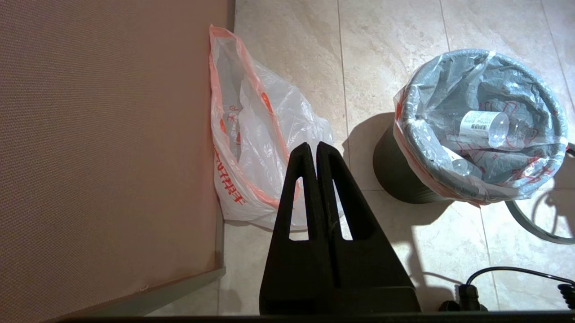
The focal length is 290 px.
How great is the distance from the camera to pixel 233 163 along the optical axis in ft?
1.667

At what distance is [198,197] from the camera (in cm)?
46.3

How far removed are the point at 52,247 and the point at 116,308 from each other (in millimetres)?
92

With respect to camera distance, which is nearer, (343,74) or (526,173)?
(526,173)

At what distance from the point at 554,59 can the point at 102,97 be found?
1135 millimetres

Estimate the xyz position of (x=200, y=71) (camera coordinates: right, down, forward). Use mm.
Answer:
(-139, -152, 479)

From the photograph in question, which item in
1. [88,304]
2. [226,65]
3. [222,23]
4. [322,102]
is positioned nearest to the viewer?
[88,304]

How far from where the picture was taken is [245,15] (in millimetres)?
878

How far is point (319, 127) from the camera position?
697 mm

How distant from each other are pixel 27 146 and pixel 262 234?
542mm

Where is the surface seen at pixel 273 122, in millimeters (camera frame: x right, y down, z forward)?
(-25, -81, 569)

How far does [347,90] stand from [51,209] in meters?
0.735

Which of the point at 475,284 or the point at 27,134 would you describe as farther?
the point at 475,284

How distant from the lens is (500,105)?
52.3cm

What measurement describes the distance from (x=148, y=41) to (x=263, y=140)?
0.305 meters

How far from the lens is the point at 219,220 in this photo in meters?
0.602

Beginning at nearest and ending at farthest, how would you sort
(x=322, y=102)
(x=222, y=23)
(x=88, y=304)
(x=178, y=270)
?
(x=88, y=304)
(x=178, y=270)
(x=222, y=23)
(x=322, y=102)

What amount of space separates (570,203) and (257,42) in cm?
90.4

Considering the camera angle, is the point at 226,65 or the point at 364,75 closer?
the point at 226,65

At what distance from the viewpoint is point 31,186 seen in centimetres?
17.1

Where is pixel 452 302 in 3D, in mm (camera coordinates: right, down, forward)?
(351, 290, 611)

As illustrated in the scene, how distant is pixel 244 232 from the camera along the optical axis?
0.673 m

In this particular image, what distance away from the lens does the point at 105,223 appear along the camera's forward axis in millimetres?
235
